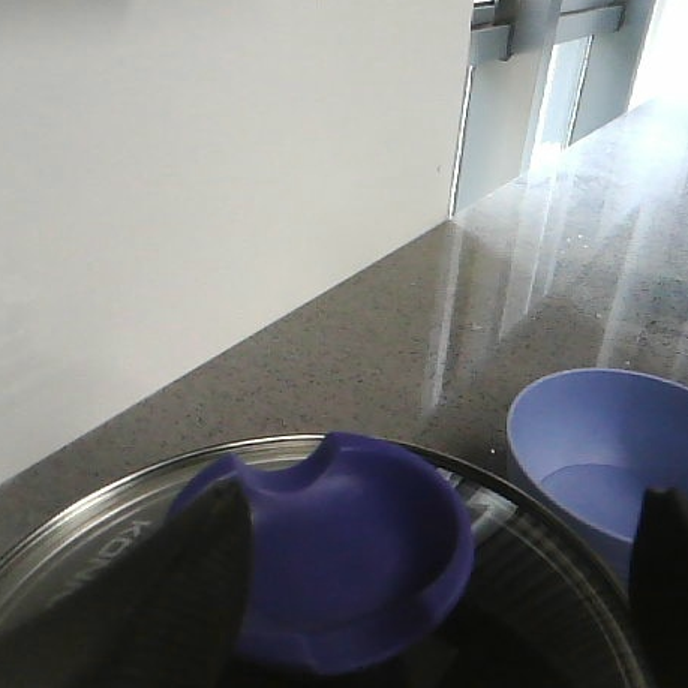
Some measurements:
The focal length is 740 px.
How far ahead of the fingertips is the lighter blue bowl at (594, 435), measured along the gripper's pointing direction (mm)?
308

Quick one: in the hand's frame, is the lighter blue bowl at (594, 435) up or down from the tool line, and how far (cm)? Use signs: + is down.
15

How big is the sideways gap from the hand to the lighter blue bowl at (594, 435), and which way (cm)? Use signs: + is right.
10

